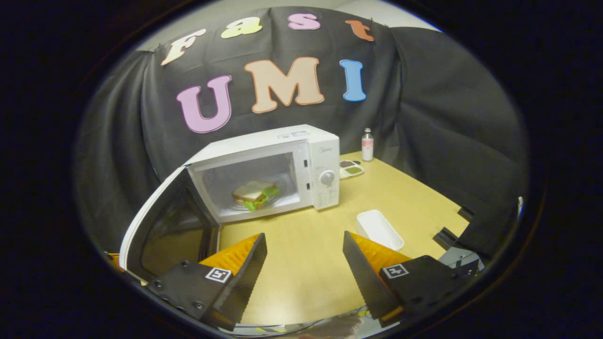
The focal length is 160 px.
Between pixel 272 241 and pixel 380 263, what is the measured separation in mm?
354

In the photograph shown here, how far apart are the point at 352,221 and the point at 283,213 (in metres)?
0.22

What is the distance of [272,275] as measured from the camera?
27.1cm

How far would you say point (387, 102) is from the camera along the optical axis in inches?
30.16

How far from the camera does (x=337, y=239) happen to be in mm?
356

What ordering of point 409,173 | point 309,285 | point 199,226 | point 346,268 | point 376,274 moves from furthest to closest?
point 409,173
point 199,226
point 346,268
point 309,285
point 376,274

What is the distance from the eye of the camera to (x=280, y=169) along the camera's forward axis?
0.68m

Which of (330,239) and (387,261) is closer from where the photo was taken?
(387,261)

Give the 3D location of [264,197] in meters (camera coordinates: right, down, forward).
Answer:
(-0.113, 0.081, 0.450)

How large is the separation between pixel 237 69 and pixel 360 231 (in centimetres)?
86.4

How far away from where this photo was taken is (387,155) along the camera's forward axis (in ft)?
3.25

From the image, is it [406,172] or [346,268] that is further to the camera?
[406,172]

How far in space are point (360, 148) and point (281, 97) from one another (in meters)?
0.58

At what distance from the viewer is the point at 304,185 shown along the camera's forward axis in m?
0.44

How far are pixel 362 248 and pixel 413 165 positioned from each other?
3.632ft

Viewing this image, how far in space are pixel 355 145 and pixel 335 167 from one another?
552 mm

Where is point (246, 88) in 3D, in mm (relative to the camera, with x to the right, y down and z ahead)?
(-254, -443, 559)

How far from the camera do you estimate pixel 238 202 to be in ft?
1.52

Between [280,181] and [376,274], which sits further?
[280,181]

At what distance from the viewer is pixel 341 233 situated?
375 mm

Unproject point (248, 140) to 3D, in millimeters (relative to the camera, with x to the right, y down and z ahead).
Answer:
(-173, -123, 461)

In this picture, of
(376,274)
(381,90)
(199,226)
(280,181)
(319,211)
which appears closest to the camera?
(376,274)

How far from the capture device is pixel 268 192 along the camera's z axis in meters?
0.47
